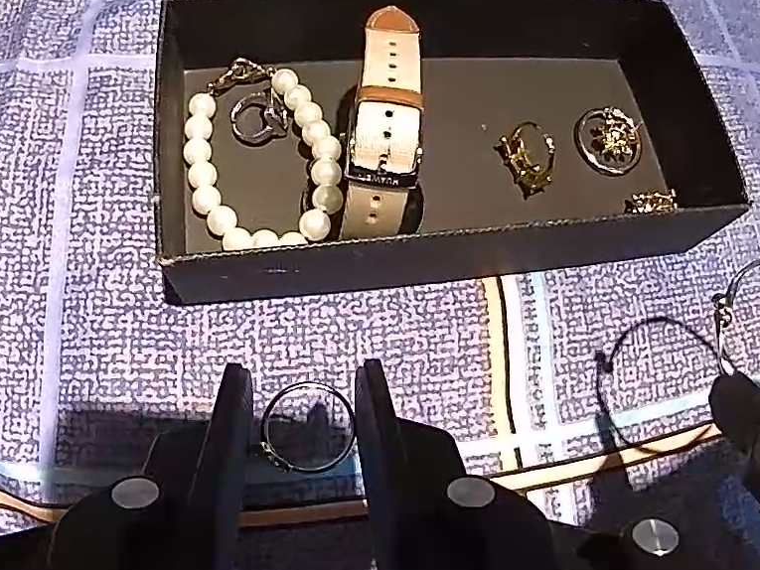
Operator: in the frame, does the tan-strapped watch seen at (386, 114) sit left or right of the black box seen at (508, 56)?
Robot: Left.
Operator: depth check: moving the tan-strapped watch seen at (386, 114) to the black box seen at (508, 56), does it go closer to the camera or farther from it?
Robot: Farther.
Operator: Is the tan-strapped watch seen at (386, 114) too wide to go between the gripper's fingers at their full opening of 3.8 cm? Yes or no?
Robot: No.
